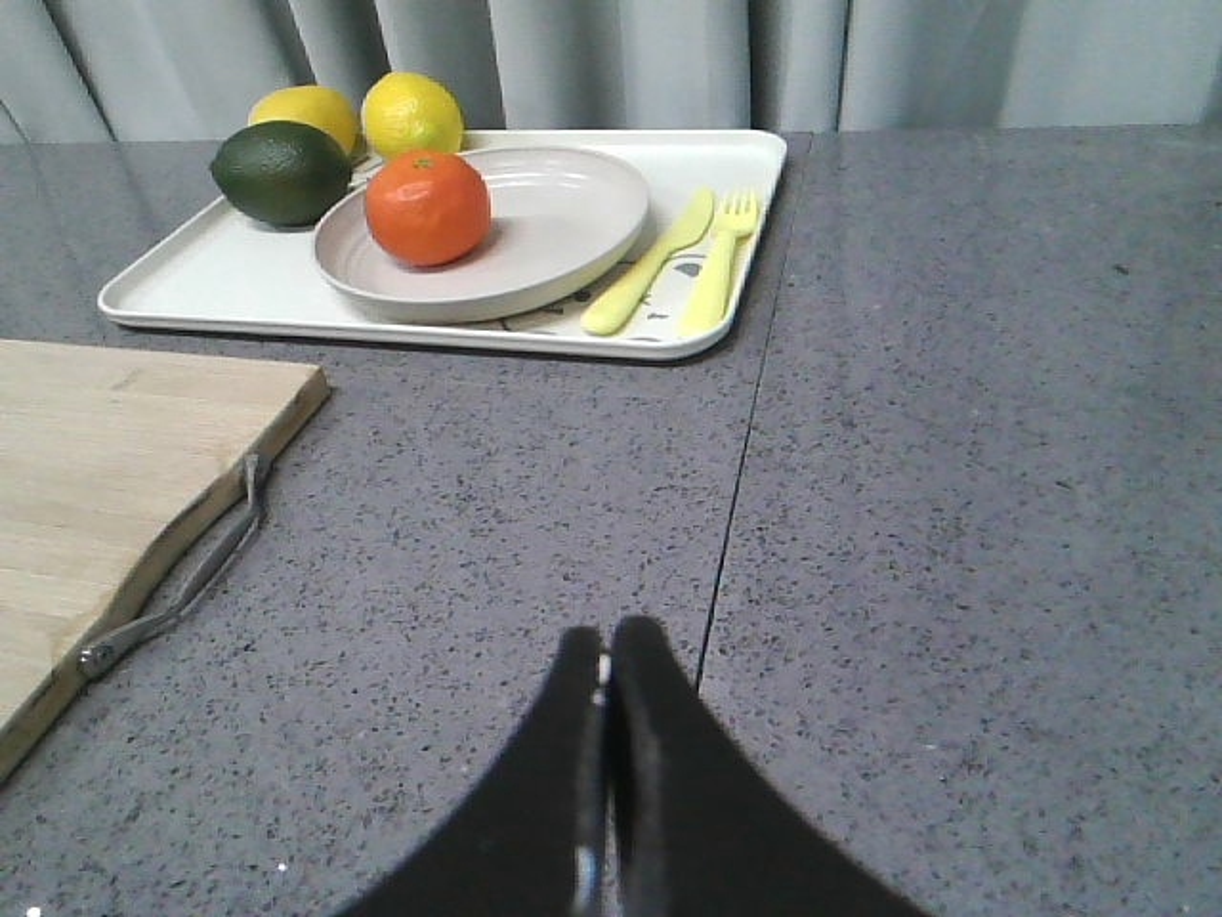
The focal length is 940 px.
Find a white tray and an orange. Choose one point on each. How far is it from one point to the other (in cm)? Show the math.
White tray: at (212, 279), depth: about 58.1 cm
Orange: at (426, 209), depth: about 52.3 cm
Offset across the image: about 14.5 cm
Depth offset = 58.1 - 52.3 = 5.8 cm
Total distance = sqrt(offset across the image^2 + depth offset^2) = sqrt(14.5^2 + 5.8^2) = 15.6 cm
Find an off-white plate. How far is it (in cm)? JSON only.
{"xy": [556, 220], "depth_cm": 58.6}
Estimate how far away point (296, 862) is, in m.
0.280
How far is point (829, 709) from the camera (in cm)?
30.1
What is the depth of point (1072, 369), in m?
0.425
